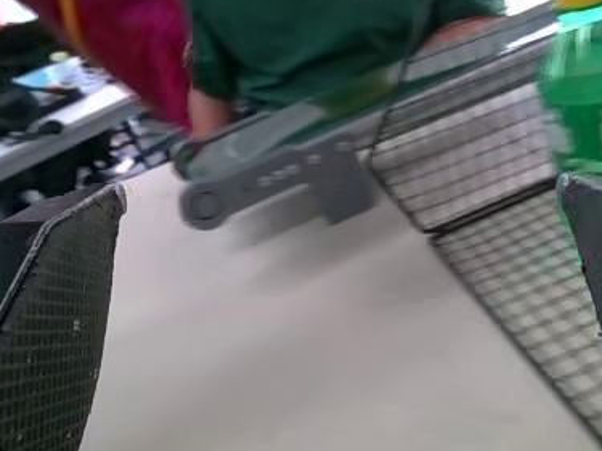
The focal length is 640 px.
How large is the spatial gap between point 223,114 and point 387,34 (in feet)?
0.842

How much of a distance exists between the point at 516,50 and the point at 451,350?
28.8cm

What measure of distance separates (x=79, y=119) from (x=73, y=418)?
128.0cm

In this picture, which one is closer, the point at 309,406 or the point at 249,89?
the point at 309,406

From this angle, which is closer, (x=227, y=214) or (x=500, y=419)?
(x=500, y=419)

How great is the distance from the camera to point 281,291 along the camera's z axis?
439 mm

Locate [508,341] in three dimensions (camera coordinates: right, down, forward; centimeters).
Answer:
(10.6, 5.9, 33.4)

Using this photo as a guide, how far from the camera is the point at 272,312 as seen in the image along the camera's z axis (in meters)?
0.420

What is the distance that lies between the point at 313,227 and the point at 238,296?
8.9cm

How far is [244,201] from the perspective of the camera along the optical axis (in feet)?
1.536

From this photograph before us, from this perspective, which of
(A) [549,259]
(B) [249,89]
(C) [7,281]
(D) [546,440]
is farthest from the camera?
(B) [249,89]

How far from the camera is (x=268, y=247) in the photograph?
49.6 cm

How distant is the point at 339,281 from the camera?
428mm

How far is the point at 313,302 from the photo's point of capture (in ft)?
1.368

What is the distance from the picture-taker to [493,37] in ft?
1.820

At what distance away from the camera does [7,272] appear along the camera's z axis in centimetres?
6.8

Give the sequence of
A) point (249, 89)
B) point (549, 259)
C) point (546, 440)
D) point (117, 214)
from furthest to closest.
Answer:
1. point (249, 89)
2. point (549, 259)
3. point (546, 440)
4. point (117, 214)

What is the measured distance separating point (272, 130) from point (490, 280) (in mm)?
226

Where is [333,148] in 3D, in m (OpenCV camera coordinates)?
(0.024, -0.059, 0.477)

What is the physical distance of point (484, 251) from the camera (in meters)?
0.410

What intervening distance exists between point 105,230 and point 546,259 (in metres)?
0.339

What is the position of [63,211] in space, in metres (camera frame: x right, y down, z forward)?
(-0.030, -0.002, 0.079)
